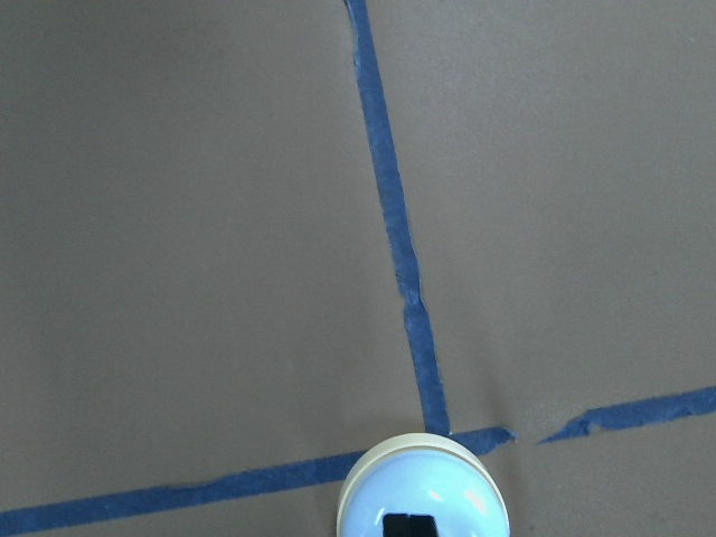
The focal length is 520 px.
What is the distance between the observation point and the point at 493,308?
0.211 m

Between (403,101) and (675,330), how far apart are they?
14.6cm

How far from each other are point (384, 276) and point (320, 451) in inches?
2.95

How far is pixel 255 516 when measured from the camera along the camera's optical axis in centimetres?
20.7

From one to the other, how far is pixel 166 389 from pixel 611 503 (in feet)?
0.605

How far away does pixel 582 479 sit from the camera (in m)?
0.206

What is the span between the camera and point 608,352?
0.209 m

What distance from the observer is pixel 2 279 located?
0.704 ft

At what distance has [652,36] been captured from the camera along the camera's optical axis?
21.9 cm

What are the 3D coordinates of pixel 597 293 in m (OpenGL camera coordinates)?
(0.097, -0.011, -0.211)

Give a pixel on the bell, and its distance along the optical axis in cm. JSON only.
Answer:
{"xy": [424, 476], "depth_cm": 17.9}

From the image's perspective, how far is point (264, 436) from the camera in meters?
0.209

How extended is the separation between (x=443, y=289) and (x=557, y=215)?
56 mm

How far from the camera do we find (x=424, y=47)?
22.0 centimetres

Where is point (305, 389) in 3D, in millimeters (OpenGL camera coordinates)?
(-22, -50, -210)
